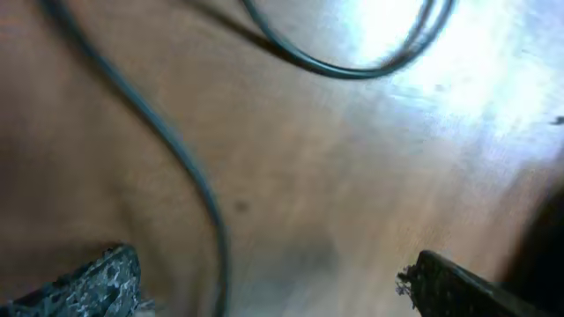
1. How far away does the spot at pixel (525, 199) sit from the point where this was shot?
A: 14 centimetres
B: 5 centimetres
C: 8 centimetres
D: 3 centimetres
A
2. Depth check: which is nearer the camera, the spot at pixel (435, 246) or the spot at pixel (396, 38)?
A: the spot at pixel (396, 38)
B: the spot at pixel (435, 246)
A
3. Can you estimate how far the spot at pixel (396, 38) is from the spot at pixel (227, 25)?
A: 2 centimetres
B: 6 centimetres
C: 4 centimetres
B
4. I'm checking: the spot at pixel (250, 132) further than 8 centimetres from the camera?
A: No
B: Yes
B
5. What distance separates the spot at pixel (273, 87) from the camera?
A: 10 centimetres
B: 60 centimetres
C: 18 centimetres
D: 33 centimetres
A
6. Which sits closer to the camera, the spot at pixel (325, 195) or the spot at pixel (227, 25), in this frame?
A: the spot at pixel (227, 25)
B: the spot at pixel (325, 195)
A
